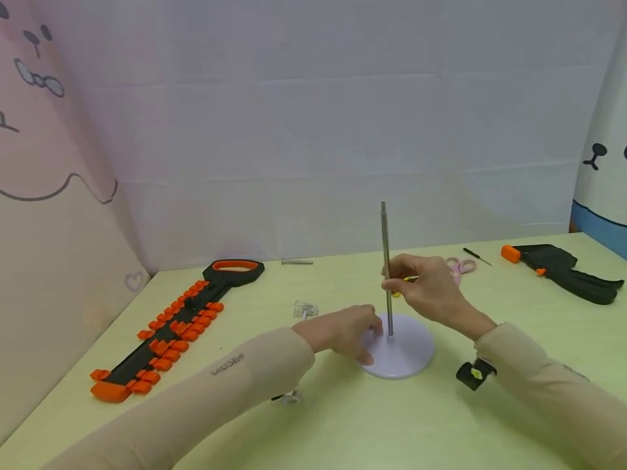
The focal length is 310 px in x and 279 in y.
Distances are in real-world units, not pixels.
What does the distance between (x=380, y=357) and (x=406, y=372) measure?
0.141 ft

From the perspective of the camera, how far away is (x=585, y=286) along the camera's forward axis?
47.7 cm

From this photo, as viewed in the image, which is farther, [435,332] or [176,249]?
[176,249]

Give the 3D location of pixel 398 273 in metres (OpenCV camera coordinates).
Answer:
(0.111, 0.055, 0.394)

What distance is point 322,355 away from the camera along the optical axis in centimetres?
46.9

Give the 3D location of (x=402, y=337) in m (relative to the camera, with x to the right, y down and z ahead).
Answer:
(0.138, 0.177, 0.471)

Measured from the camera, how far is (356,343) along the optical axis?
399mm

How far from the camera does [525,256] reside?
0.573 metres

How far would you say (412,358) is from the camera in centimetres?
43.2

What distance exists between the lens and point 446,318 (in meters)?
0.334

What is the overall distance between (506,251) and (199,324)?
603mm

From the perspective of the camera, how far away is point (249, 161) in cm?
63.5

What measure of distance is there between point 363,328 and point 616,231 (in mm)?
572

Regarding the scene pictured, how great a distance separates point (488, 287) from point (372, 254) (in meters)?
0.260

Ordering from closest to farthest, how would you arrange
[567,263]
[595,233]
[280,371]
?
1. [280,371]
2. [567,263]
3. [595,233]

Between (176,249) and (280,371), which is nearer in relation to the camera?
(280,371)

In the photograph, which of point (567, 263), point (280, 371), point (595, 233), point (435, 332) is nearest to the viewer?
point (280, 371)

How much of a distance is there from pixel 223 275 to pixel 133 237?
21.3cm

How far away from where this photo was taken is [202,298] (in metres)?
0.635

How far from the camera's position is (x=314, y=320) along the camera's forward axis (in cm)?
38.6

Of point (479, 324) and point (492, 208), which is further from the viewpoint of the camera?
point (492, 208)

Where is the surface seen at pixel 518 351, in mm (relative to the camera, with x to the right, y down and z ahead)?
(205, 129, 287)

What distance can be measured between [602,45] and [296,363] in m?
0.780
